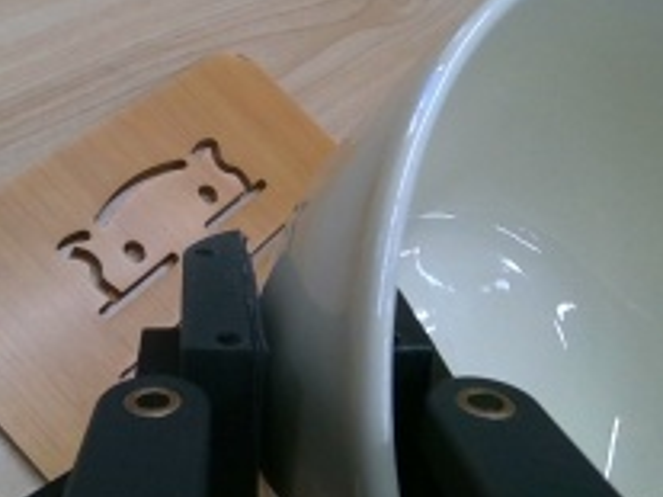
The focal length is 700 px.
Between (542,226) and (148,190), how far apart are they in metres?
0.105

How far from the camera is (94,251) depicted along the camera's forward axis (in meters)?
0.170

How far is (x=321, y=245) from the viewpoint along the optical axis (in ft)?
0.298

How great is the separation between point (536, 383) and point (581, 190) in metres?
0.050

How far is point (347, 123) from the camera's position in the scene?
24.8cm

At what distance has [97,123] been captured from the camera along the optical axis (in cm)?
19.2

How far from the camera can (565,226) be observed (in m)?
0.192

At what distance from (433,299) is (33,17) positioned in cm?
14.2

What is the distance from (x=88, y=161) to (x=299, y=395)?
0.401ft

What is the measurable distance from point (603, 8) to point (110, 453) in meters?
0.127

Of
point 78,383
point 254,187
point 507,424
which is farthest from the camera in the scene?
point 254,187

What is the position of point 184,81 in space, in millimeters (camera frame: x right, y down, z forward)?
(-46, -52, 213)

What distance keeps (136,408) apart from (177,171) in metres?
0.133

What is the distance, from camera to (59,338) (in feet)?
0.510

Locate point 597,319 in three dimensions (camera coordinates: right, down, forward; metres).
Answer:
(0.068, 0.018, 0.194)

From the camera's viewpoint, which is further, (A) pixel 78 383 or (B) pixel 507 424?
(A) pixel 78 383

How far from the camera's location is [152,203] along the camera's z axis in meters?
0.186

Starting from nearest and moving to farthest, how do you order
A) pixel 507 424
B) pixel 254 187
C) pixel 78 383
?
pixel 507 424 < pixel 78 383 < pixel 254 187

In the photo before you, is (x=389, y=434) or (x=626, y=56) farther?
(x=626, y=56)

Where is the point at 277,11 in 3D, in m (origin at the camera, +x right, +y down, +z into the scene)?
(-0.021, -0.088, 0.258)

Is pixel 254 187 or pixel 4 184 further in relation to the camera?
pixel 254 187

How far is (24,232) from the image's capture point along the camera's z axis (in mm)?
162

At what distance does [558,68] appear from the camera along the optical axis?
0.534 ft
